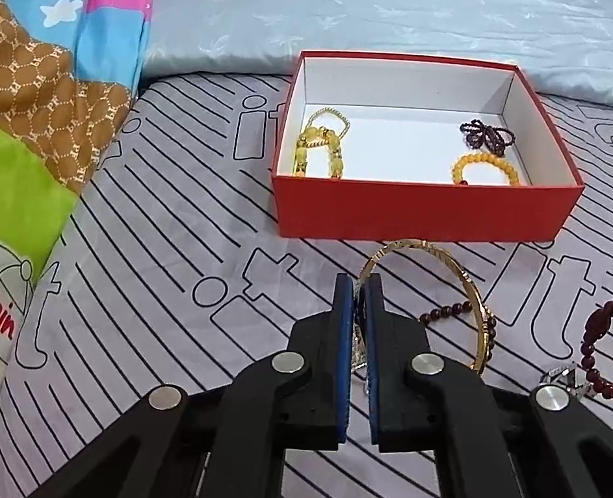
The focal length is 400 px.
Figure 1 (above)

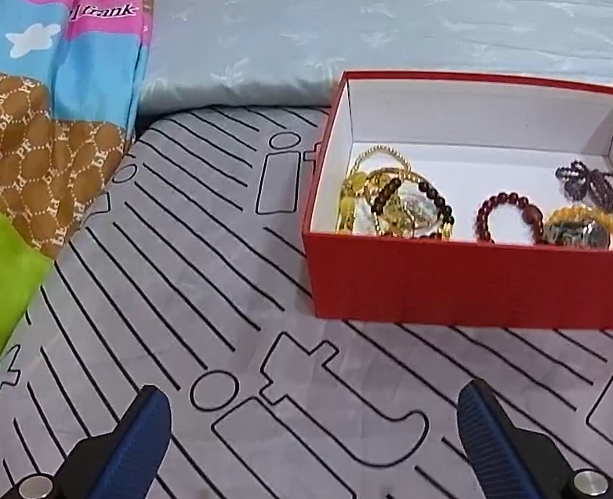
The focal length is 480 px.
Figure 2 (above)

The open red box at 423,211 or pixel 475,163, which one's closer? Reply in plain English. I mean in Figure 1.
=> Checking pixel 475,163 against the open red box at 423,211, the one with less depth is the open red box at 423,211.
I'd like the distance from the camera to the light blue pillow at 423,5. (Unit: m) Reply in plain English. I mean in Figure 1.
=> The distance from the camera to the light blue pillow at 423,5 comes out to 0.494 metres.
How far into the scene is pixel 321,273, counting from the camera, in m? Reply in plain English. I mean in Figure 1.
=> Measured from the camera, pixel 321,273 is 0.290 metres away.
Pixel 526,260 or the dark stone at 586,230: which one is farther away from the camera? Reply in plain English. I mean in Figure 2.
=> As for pixel 526,260 and the dark stone at 586,230, the farther away is the dark stone at 586,230.
